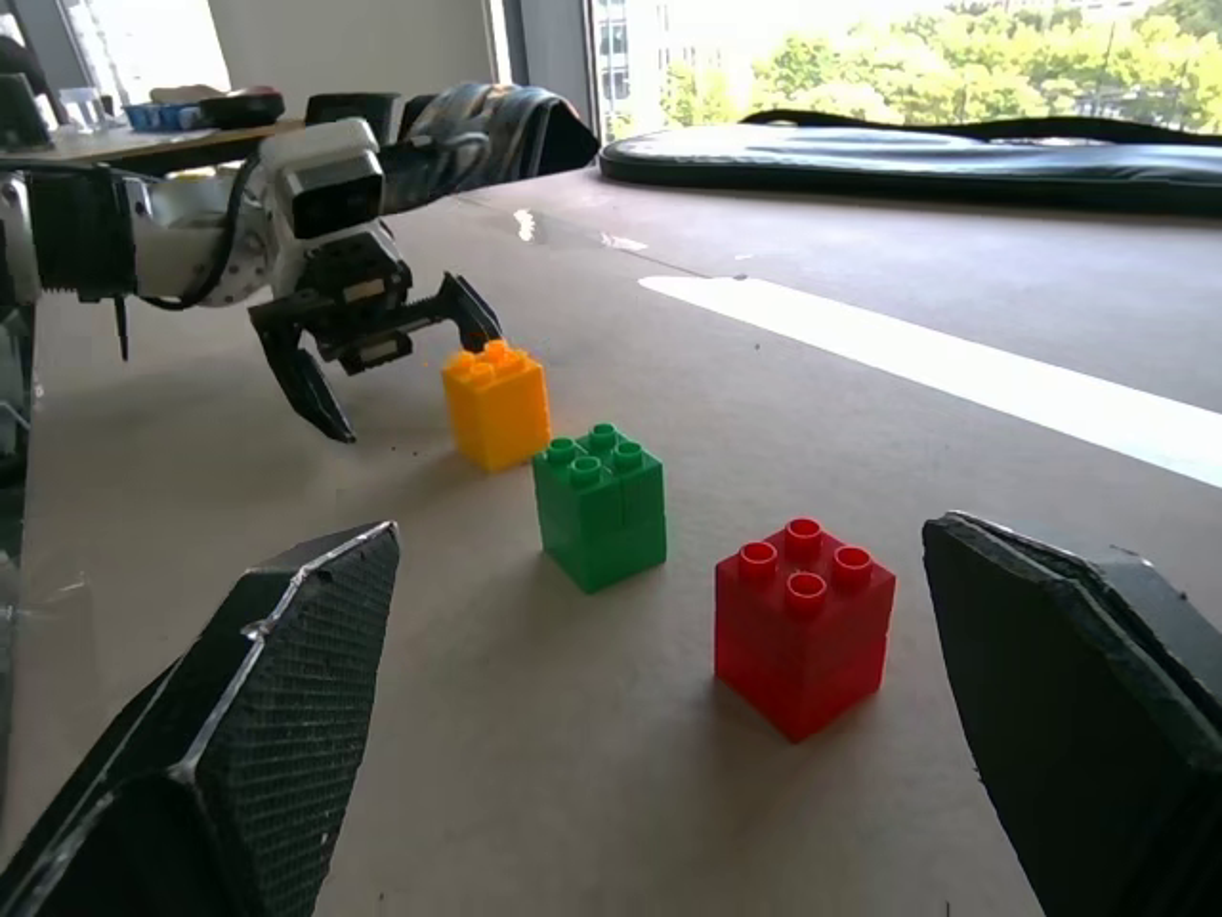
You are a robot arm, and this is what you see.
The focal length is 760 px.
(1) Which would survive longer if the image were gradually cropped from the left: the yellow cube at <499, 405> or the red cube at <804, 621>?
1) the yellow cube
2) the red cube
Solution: 2)
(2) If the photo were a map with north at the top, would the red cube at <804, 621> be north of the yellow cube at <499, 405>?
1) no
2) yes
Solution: 1)
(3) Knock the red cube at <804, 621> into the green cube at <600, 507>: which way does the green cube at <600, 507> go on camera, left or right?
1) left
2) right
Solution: 1)
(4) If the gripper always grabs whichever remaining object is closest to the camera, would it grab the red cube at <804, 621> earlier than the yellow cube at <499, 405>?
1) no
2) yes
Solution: 2)
